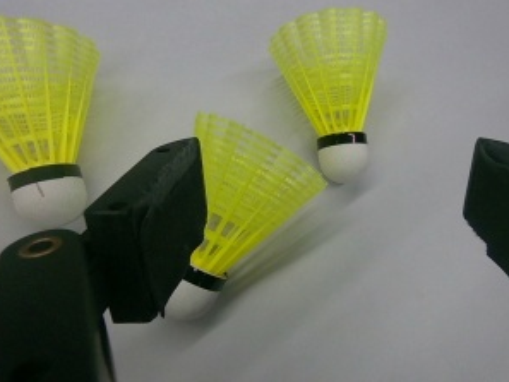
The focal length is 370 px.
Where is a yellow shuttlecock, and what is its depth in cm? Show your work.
Pixel: (23, 60)
Opposite edges: (11, 189), (25, 20)
Size in the image = √((25 − 11)² + (189 − 20)²) = 170 px
Actual size ≈ 6.7 cm
Depth = focal length × actual size / size in the image = 370 × 6.7 / 170 = 14.6 cm
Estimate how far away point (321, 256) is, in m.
0.18
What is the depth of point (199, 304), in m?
0.15
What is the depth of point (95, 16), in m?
0.22
